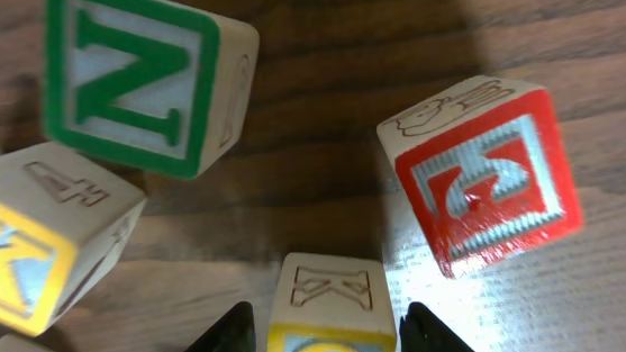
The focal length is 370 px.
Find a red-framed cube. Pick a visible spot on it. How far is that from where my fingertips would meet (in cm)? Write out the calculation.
Where the fingertips would meet: pixel (321, 323), depth ≈ 9.5 cm
Red-framed cube: pixel (473, 143), depth ≈ 6.5 cm
Ahead = object depth - fingertip depth = 6.5 - 9.5 = -3.0 cm
Right of the fingertips ≈ 2.8 cm
Down from the fingertips ≈ -4.3 cm
Straight-line distance = √(ahead² + right² + down²) = √((-3.0)² + 2.8² + (-4.3)²) = 5.9 cm
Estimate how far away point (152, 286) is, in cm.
11.6
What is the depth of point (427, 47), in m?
0.087
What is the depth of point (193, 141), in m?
0.066
